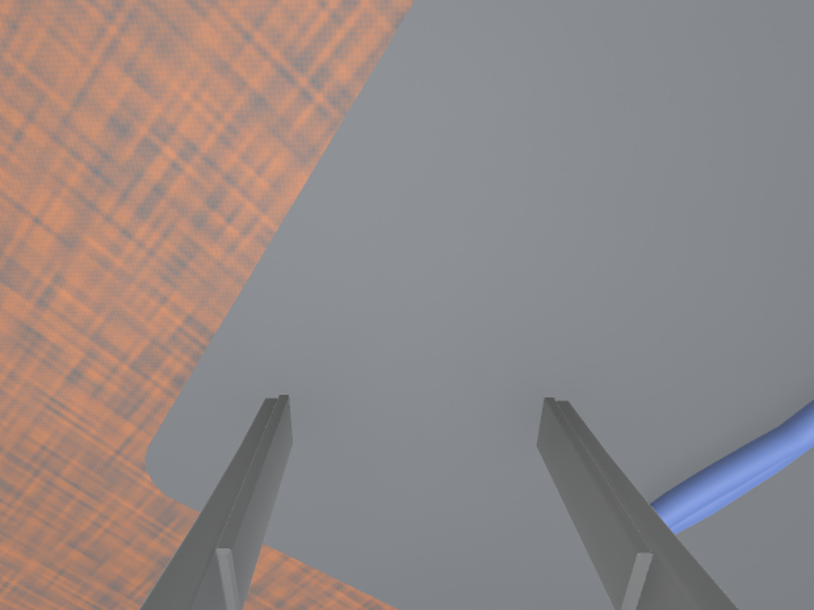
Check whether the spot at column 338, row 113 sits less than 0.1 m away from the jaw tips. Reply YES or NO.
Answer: YES
